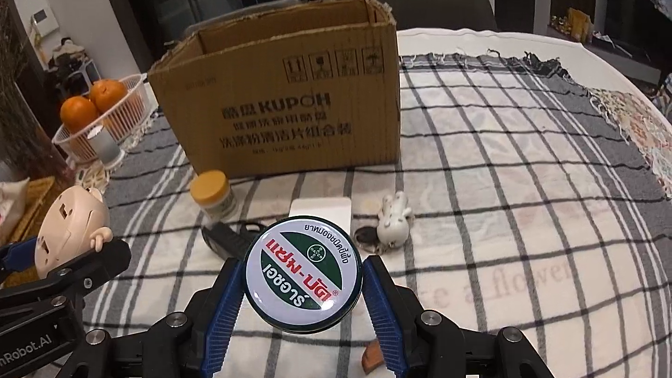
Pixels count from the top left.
the yellow-lidded jar real width: 4 centimeters.
the yellow-lidded jar real-world length: 5 centimeters.
the small white figurine at pixel <395, 214> distance to camera: 22 centimeters.
